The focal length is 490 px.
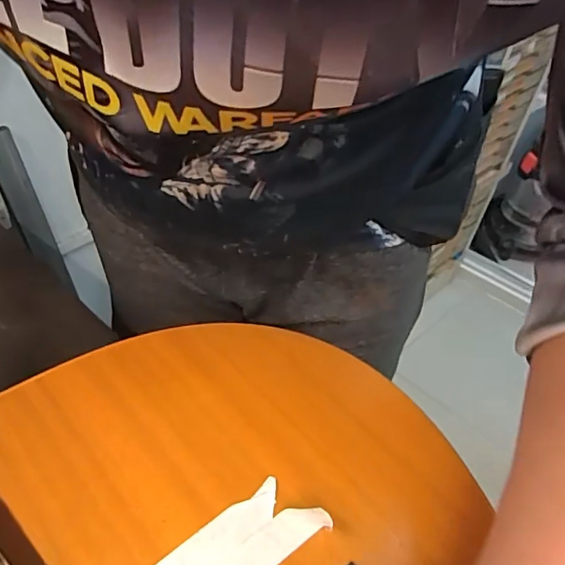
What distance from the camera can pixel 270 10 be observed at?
201 millimetres

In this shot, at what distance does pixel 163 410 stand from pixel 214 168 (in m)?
0.16

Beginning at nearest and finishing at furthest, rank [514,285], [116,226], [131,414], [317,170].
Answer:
[131,414], [317,170], [116,226], [514,285]

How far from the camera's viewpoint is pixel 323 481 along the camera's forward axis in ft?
0.83

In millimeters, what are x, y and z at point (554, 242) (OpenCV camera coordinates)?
(143, -17, 297)

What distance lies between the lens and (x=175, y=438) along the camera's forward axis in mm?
255

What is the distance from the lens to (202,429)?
263 mm

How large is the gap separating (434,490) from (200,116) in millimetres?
224

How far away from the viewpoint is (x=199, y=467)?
9.64 inches

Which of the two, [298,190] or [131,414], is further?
[298,190]

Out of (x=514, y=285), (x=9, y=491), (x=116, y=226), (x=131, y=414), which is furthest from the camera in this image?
(x=514, y=285)

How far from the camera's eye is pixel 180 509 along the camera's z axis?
0.23 metres

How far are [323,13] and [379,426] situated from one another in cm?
20.3

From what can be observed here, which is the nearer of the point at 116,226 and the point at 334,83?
the point at 334,83

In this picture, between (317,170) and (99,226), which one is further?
(99,226)

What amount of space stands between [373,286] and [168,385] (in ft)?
0.96

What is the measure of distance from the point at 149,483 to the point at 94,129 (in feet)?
0.76

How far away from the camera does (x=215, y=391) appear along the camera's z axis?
11.24 inches

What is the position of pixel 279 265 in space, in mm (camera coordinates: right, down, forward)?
(-6, -12, 503)

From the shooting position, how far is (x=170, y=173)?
13.48 inches

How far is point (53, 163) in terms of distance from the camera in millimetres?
851

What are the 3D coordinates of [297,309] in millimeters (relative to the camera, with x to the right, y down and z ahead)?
(13, 32, 528)

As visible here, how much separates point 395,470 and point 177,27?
0.767ft
